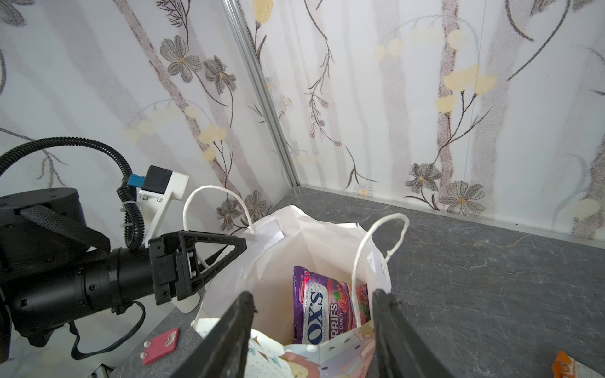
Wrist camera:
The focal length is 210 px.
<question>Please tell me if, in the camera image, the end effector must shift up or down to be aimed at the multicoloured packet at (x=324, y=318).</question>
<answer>Down.</answer>
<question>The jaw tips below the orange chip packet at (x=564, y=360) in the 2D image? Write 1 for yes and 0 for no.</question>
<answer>0.</answer>
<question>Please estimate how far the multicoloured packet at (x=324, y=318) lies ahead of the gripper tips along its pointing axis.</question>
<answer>Approximately 11.2 cm.</answer>
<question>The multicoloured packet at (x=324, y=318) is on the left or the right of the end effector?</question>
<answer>Right.</answer>
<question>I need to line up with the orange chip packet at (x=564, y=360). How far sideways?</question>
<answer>Right 35.3 cm.</answer>
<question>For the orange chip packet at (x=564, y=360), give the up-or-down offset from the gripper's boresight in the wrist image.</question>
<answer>Down 25.3 cm.</answer>
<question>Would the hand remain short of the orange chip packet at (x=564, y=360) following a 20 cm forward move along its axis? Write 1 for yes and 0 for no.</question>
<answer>0</answer>
